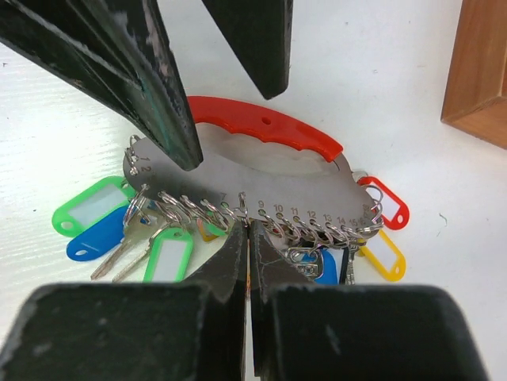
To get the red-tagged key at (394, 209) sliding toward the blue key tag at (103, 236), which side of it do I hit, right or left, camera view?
right
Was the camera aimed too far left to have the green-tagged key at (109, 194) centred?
no
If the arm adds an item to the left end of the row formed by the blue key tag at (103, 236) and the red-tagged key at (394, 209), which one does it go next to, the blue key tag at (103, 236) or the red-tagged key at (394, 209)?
the blue key tag
